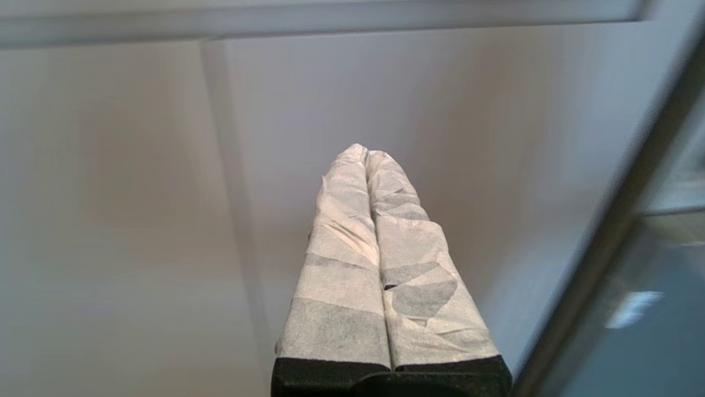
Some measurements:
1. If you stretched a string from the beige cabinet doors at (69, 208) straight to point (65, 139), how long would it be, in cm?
10.0
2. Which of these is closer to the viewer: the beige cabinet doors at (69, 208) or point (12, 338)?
beige cabinet doors at (69, 208)
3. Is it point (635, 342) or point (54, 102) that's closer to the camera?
point (54, 102)
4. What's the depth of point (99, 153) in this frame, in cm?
43.9
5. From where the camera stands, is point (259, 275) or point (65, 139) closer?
point (65, 139)
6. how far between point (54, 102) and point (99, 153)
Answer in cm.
6.5
